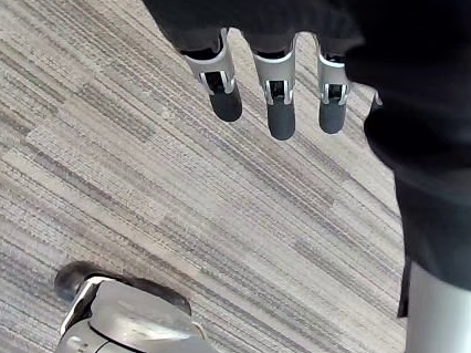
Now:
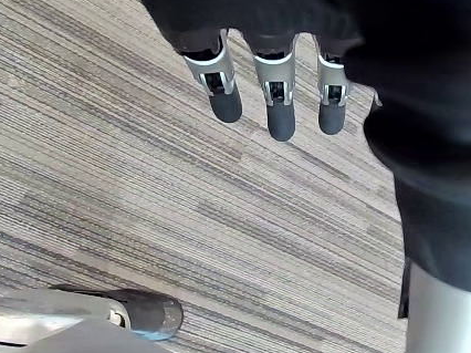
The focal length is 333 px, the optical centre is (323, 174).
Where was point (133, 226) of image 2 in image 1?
[243, 255]
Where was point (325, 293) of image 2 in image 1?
[388, 340]
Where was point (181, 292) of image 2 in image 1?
[273, 321]
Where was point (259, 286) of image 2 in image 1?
[335, 324]
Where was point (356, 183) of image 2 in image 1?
hidden
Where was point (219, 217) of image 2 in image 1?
[310, 256]
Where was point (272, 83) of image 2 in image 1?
on the gripper
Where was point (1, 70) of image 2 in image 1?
[159, 104]
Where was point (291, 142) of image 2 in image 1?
[374, 194]
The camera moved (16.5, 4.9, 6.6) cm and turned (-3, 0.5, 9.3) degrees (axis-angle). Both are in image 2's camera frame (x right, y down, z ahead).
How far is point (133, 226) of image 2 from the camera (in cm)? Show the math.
Same point in image 1: (243, 255)
Lens distortion: small
Without the rotation = (243, 255) rotated by (3, -0.5, -9.3) degrees = (254, 249)
Parallax in x = 254 - 133 = 121 px
Pixels from centre = 254 - 323 = -69 px
Depth = (focal length × move right - pixels from centre × move ahead) / parallax = (333 × 16.5 - (-69) × 6.6) / 121 = (5494.5 - (-455.4)) / 121 = 5949.9 / 121 = 49.2 cm
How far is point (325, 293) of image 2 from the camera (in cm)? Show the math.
Same point in image 1: (388, 340)
Lens distortion: small
Without the rotation = (388, 340) rotated by (3, -0.5, -9.3) degrees = (407, 307)
Parallax in x = 407 - 325 = 82 px
Pixels from centre = 407 - 323 = 84 px
Depth = (focal length × move right - pixels from centre × move ahead) / parallax = (333 × 16.5 - 84 × 6.6) / 82 = (5494.5 - 554.4) / 82 = 4940.1 / 82 = 60.2 cm
